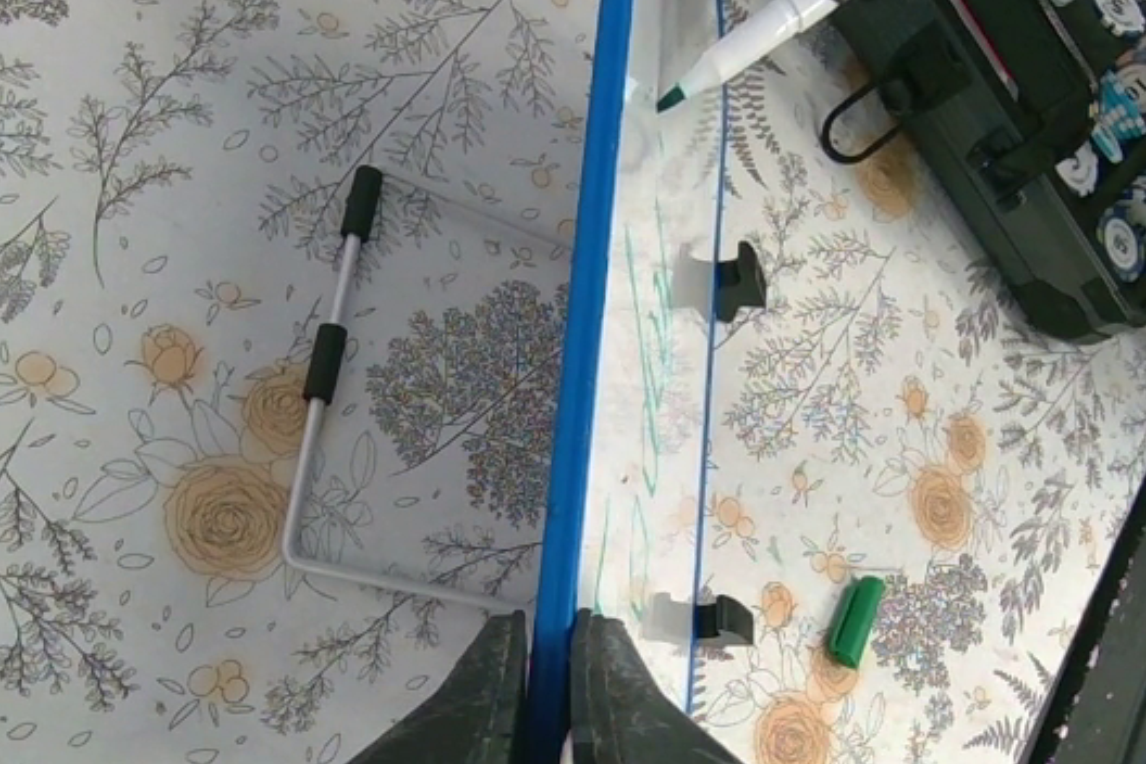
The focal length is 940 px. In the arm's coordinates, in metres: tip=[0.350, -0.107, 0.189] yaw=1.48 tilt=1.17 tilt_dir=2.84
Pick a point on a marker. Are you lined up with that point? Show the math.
Marker: pixel (732, 61)
Spot straight below the gripper: (327, 696)
Error right in the picture ≈ 0.045 m
Error up in the picture ≈ 0.132 m
Picture right, in the arm's axes = (cos(yaw), sin(yaw)) = (cos(1.48), sin(1.48)) = (0.091, 0.996)
Picture up, in the arm's axes = (-sin(yaw), cos(yaw)) = (-0.996, 0.091)
Move = error right × picture right + error up × picture up = 0.045 × (0.091, 0.996) + 0.132 × (-0.996, 0.091) = (-0.127, 0.057) m
Goal = tip + move = (0.350, -0.107) + (-0.127, 0.057) = (0.223, -0.050) m
Length of the move = √((-0.127)² + 0.057²) = 0.139 m
Lined up (within 0.02 m)? 0.139 ≥ 0.02, so no
